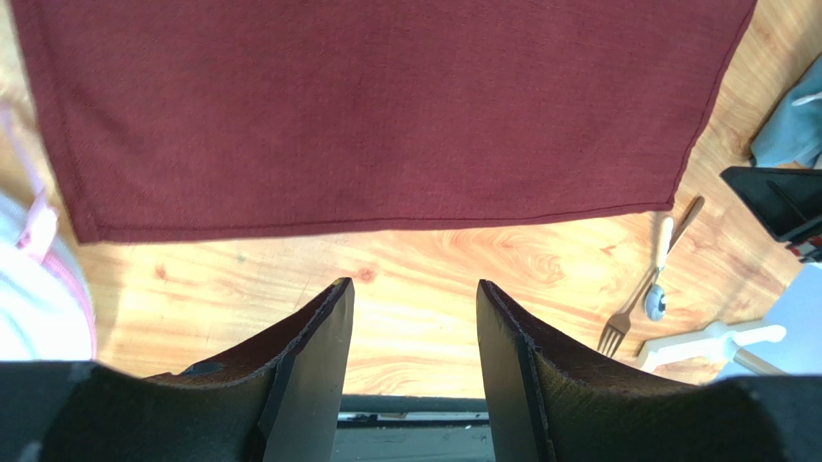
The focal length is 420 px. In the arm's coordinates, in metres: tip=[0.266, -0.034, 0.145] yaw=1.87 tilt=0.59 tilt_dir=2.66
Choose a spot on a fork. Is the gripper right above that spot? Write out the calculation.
Fork: pixel (618, 326)
Spot straight below the gripper: (321, 173)
Gap right in the image: about 0.332 m
Gap up in the image: about -0.231 m
Image right, in the arm's axes = (cos(yaw), sin(yaw)) = (cos(1.87), sin(1.87)) = (-0.295, 0.956)
Image up, in the arm's axes = (-sin(yaw), cos(yaw)) = (-0.956, -0.295)
Move = gap right * image right + gap up * image up = 0.332 * (-0.295, 0.956) + (-0.231) * (-0.956, -0.295) = (0.123, 0.386) m
Target = tip + move = (0.266, -0.034) + (0.123, 0.386) = (0.389, 0.352) m
Distance to move = sqrt(0.123^2 + 0.386^2) = 0.405 m
Lined up (within 0.02 m)? 0.405 >= 0.02, so no
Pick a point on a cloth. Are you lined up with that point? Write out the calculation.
Cloth: pixel (249, 117)
Spot straight below the gripper: (321, 173)
Gap right in the image: about -0.037 m
Gap up in the image: about 0.037 m
Image right, in the arm's axes = (cos(yaw), sin(yaw)) = (cos(1.87), sin(1.87)) = (-0.295, 0.956)
Image up, in the arm's axes = (-sin(yaw), cos(yaw)) = (-0.956, -0.295)
Move = gap right * image right + gap up * image up = -0.037 * (-0.295, 0.956) + 0.037 * (-0.956, -0.295) = (-0.024, -0.046) m
Target = tip + move = (0.266, -0.034) + (-0.024, -0.046) = (0.242, -0.080) m
Distance to move = sqrt((-0.024)^2 + (-0.046)^2) = 0.052 m
Lined up (within 0.02 m)? 0.052 >= 0.02, so no
